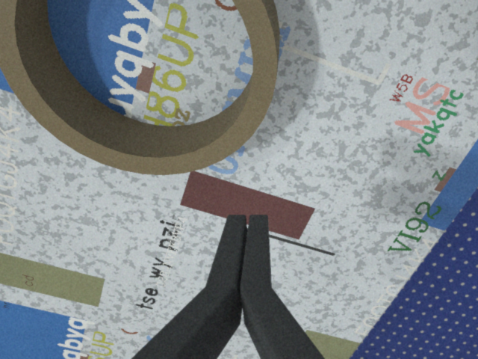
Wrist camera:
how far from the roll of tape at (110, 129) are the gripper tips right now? 91 mm.
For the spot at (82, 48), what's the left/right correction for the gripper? 68 mm left.
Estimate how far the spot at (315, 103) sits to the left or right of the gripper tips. 20 mm right.
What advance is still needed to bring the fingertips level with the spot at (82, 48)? 81 mm.
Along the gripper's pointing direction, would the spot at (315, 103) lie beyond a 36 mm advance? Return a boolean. True
